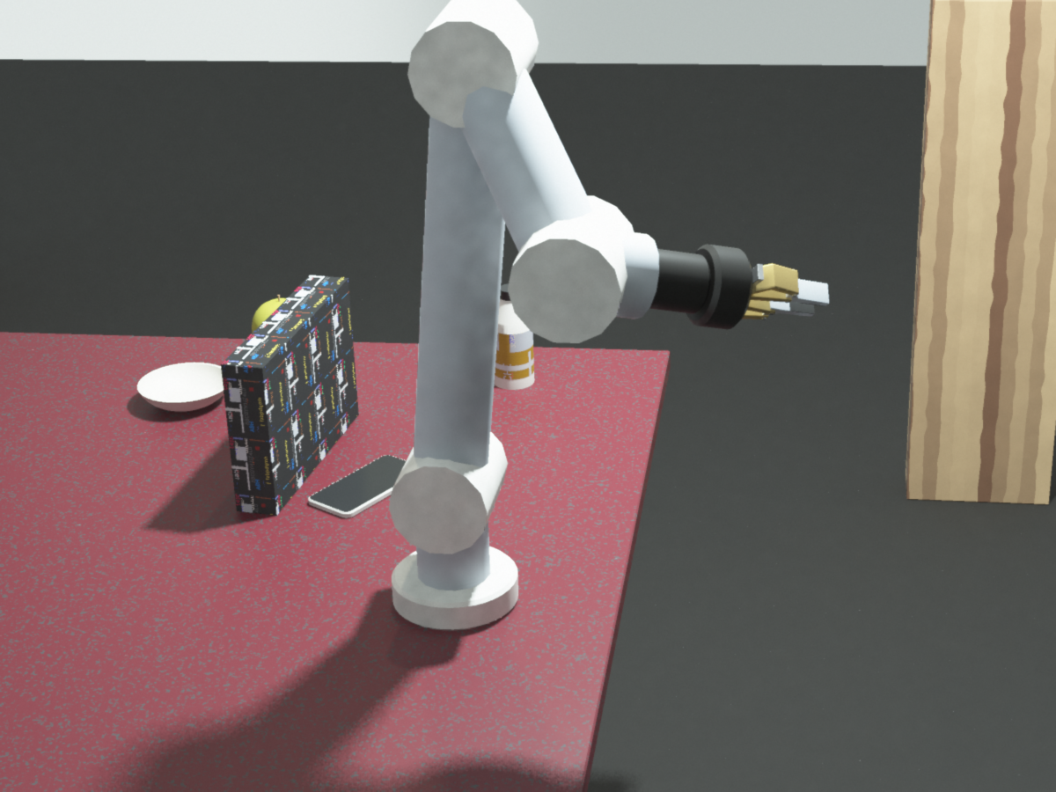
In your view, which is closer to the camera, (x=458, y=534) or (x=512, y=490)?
(x=458, y=534)

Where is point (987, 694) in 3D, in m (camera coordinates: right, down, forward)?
(0.795, 0.517, 3.468)

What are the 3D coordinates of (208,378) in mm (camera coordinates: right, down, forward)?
(-439, -24, 2750)

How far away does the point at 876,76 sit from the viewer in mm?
6837

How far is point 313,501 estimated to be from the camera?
2.43m

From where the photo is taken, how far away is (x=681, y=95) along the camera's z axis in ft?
22.02

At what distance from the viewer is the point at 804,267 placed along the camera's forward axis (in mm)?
5279

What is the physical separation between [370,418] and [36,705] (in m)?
0.72

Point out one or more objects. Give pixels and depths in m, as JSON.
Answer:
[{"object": "box", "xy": [289, 393], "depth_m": 2.420}, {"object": "bowl", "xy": [182, 386], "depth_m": 2.747}]

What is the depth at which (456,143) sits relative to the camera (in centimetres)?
195.2

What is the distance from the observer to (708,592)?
12.490ft

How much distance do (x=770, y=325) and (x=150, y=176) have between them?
2.18 m

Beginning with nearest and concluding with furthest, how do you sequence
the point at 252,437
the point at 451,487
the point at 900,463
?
the point at 451,487 < the point at 252,437 < the point at 900,463

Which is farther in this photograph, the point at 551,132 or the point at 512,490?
the point at 512,490

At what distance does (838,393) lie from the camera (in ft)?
15.02

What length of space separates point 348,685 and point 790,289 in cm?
61.3

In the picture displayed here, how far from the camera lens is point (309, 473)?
2505 mm

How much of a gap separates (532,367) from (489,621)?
0.62 meters
